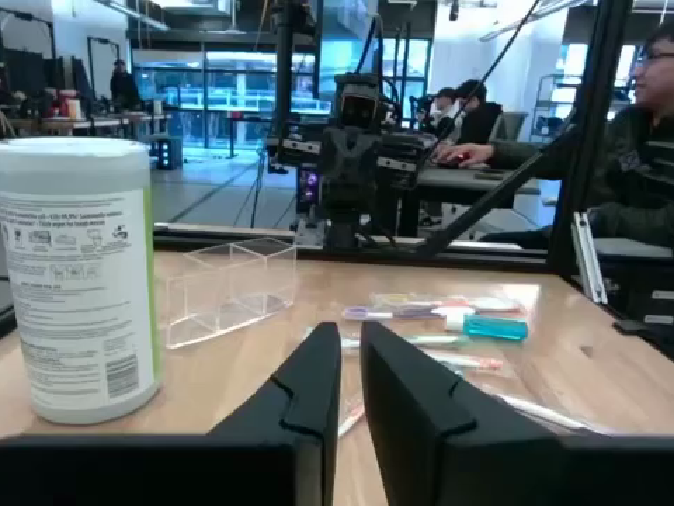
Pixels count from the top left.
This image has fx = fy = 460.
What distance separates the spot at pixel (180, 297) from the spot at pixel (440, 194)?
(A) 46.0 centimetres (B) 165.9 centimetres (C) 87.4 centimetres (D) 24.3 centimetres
C
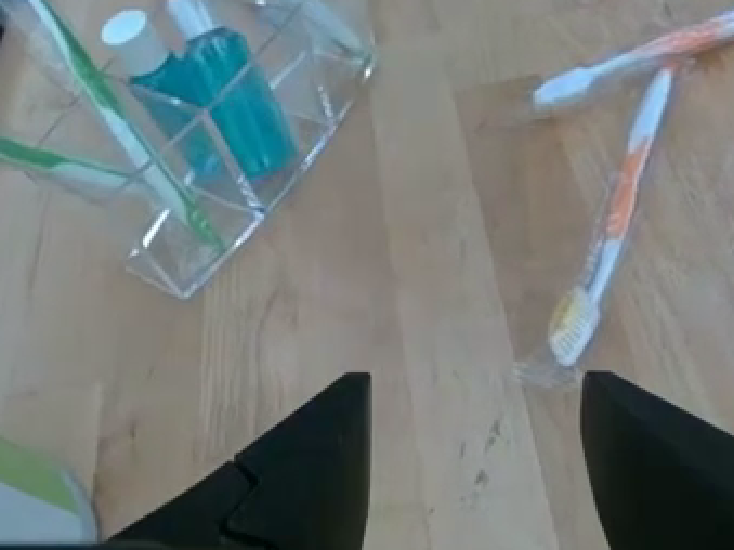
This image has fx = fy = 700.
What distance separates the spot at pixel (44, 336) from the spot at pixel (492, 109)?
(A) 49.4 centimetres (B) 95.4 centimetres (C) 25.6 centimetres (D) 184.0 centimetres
C
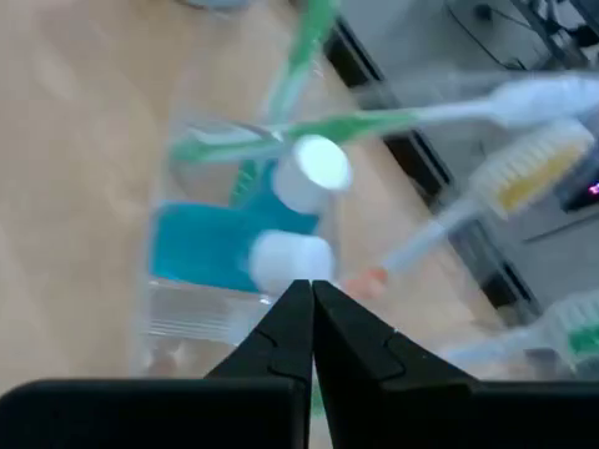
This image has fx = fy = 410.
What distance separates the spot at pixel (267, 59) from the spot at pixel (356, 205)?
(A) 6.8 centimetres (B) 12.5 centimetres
B
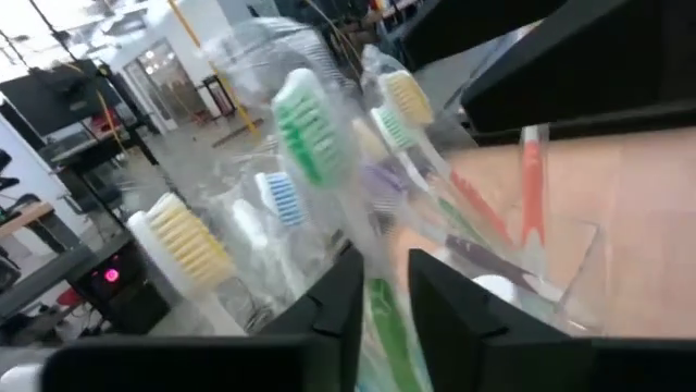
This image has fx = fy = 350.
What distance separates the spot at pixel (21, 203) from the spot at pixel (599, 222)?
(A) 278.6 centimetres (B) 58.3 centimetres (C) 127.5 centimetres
A
